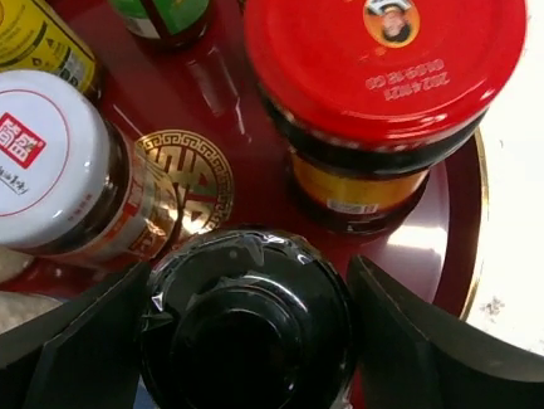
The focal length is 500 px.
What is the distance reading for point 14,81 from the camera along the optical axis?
0.168 metres

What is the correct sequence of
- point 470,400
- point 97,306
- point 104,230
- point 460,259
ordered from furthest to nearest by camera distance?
point 460,259 > point 104,230 > point 97,306 > point 470,400

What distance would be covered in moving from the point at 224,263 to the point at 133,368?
0.037 meters

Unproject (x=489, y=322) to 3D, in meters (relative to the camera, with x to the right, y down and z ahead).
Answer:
(0.100, 0.054, 0.227)

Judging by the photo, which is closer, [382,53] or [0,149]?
[382,53]

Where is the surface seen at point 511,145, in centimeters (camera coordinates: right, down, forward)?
(11.9, -2.9, 24.5)

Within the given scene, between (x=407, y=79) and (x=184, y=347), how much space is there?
3.11 inches

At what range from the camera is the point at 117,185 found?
0.179 meters

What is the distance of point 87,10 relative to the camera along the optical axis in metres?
0.288

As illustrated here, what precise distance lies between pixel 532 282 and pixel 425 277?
0.165ft

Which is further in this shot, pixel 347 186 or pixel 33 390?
pixel 347 186

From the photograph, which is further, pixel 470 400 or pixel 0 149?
pixel 0 149

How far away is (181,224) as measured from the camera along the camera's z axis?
0.818 ft

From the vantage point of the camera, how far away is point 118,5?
0.236 m

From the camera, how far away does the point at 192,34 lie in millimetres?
264

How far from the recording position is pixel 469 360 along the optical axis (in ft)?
0.235

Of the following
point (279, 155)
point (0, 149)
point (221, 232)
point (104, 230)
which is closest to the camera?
point (221, 232)

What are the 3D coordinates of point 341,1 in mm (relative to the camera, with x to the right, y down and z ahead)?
(16, -48, 117)

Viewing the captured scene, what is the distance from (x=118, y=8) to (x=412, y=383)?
223mm

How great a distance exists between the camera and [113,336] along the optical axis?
11.2 centimetres

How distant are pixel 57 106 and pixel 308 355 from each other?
11.7cm

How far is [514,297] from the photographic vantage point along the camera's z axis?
0.748ft

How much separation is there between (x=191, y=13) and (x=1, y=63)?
93 mm
